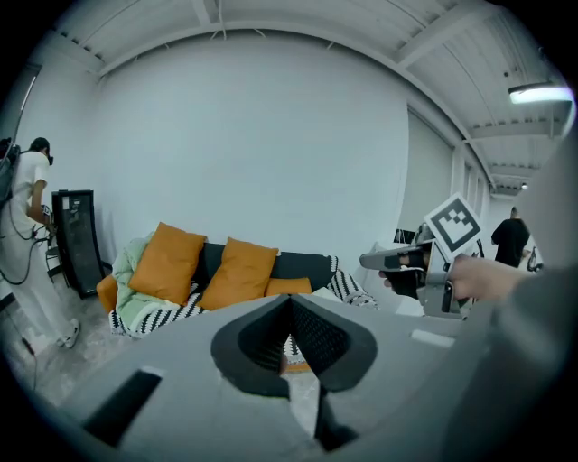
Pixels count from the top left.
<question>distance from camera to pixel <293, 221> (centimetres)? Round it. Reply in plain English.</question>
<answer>About 105 cm from the camera.</answer>
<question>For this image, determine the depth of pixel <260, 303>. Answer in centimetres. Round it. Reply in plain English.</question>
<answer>Roughly 9 cm from the viewpoint.</answer>
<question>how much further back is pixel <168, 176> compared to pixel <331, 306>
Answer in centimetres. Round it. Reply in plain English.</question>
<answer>The gap is 75 cm.</answer>
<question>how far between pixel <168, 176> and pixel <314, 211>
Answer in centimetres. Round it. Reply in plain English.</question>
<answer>The distance is about 122 cm.</answer>
